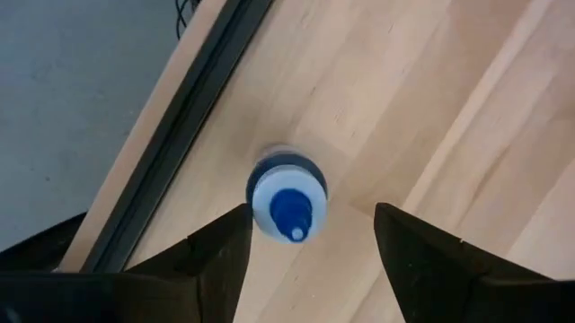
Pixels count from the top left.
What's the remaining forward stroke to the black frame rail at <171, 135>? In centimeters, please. 6.8 cm.
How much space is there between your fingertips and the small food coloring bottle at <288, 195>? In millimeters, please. Close to 21 mm.
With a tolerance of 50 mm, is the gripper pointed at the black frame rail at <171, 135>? No
